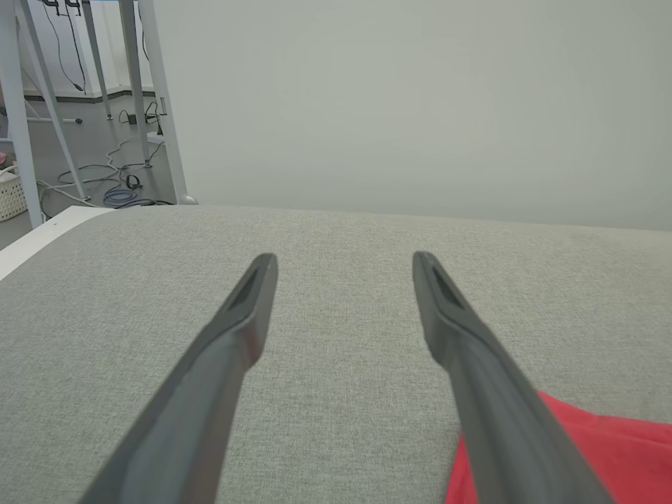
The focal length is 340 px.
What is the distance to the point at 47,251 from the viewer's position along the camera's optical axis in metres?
0.398

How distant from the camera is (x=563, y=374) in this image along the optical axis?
267mm

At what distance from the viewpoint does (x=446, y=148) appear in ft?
2.116

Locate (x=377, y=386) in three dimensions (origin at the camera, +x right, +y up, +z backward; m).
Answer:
(0.031, -0.098, -0.253)

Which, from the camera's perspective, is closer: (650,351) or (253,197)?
(650,351)

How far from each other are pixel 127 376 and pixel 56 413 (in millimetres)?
46

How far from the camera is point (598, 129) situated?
1.954 ft

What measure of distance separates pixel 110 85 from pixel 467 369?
10.900ft

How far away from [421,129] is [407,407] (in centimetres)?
52.6

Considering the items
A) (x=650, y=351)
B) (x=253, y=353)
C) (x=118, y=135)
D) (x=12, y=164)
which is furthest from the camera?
(x=118, y=135)

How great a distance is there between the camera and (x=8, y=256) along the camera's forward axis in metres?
0.678

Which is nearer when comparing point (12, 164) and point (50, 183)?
point (12, 164)

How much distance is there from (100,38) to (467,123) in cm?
290.5

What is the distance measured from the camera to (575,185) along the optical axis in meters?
0.659

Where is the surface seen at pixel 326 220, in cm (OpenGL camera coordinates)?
(-1.2, 4.5, -46.8)

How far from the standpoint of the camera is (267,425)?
0.227 metres

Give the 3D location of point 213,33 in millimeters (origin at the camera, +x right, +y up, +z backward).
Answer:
(-213, 383, -572)

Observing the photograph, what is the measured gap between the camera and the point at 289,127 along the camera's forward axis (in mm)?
655

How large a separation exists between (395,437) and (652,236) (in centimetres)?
53.1

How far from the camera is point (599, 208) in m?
0.680

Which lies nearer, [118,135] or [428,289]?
[428,289]

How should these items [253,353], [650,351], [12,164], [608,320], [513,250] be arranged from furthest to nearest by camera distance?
[12,164] → [513,250] → [608,320] → [650,351] → [253,353]

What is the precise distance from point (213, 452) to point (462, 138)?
26.45 inches
